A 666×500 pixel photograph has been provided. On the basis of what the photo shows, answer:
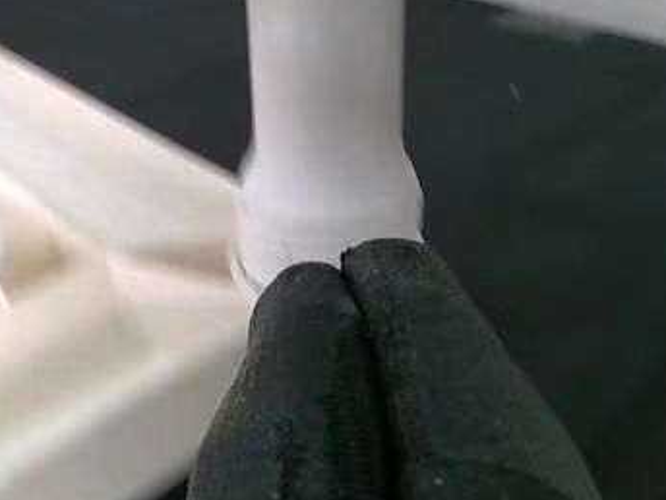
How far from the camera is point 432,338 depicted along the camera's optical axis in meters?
0.071

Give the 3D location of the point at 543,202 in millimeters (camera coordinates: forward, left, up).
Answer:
(356, -93, 21)

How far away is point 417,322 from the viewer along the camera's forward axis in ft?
0.239

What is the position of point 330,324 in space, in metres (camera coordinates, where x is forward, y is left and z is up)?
(0.074, 0.000, -0.007)

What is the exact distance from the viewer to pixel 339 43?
0.606 feet

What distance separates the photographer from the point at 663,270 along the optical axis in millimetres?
318

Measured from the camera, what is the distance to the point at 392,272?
0.083 m

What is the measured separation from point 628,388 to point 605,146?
0.576 feet

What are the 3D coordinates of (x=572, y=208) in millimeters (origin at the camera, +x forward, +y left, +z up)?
(354, -106, 19)

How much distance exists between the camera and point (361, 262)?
0.289ft

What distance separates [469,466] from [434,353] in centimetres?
1.1

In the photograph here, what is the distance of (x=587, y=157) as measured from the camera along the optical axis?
1.290ft

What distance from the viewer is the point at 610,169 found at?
1.261 feet

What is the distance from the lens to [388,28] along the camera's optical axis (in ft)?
0.624
